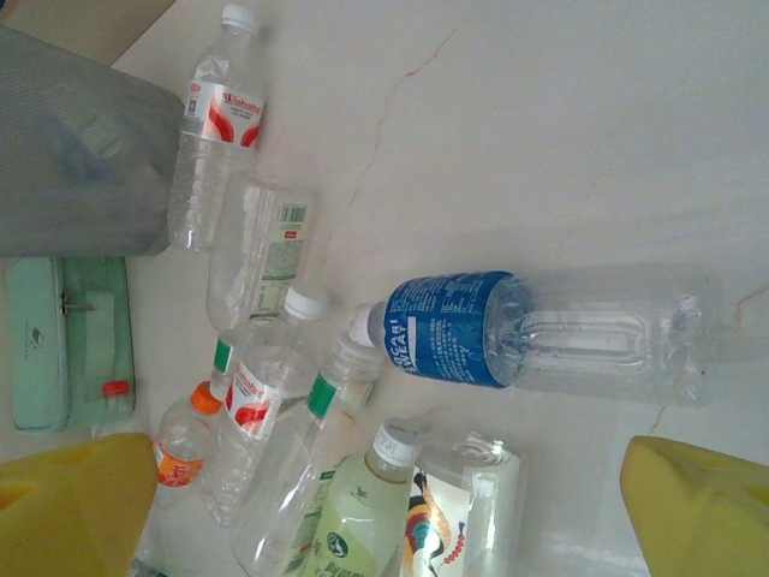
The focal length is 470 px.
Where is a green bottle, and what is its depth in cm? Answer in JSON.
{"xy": [358, 534], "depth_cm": 29.8}
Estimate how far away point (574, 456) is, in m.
0.272
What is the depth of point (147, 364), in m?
0.614
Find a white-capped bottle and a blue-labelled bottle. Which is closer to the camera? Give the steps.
White-capped bottle: pixel (225, 95), depth: about 41.6 cm
Blue-labelled bottle: pixel (607, 331), depth: about 26.1 cm
Depths: 26.1 < 41.6
Closer to the camera: blue-labelled bottle
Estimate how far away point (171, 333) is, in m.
0.572
